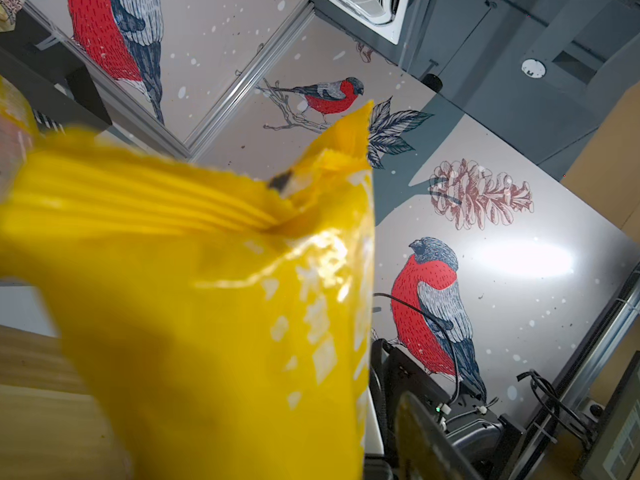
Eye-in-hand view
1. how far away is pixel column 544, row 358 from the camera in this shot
approximately 80.3cm
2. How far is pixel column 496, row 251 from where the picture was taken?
approximately 82.1cm
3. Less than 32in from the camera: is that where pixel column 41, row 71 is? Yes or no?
yes
